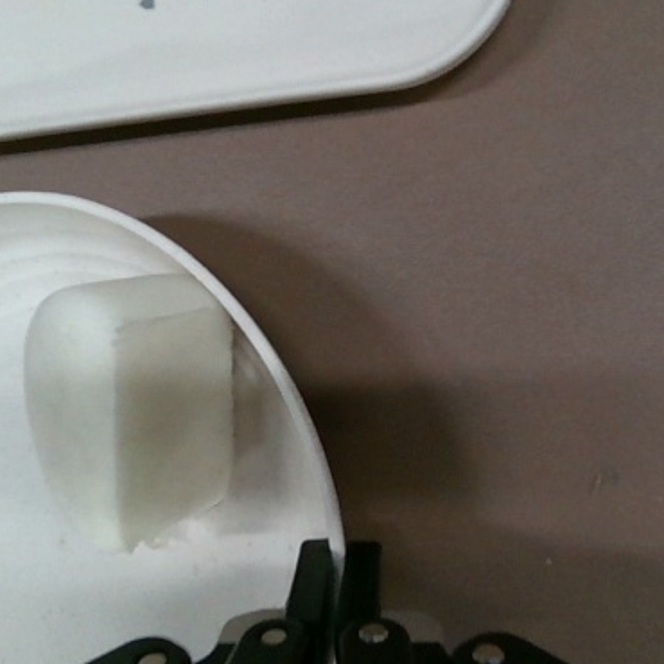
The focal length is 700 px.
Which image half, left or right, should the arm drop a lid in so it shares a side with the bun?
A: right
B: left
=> B: left
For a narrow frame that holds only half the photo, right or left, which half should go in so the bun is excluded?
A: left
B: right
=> B: right
